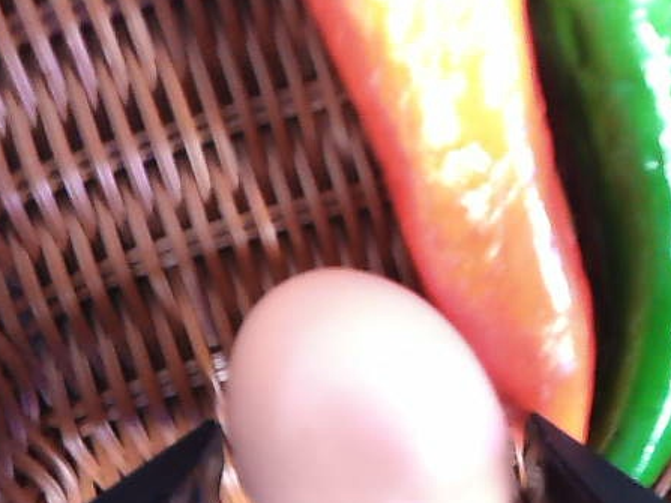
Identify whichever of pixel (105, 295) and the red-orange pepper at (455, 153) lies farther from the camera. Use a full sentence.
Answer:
Between pixel (105, 295) and the red-orange pepper at (455, 153), the object deeper in the scene is pixel (105, 295).
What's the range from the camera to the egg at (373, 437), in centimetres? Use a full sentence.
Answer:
The distance between the lens and the egg at (373, 437) is 10.1 centimetres.
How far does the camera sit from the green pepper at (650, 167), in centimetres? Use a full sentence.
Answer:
Measured from the camera, the green pepper at (650, 167) is 11.7 centimetres away.
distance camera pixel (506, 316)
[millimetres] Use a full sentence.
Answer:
In this image, the depth of pixel (506, 316) is roughly 116 millimetres.
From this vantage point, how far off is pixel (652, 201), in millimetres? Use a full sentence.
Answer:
Seen from the camera, pixel (652, 201) lies at a depth of 120 millimetres.
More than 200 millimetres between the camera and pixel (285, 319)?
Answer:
nope
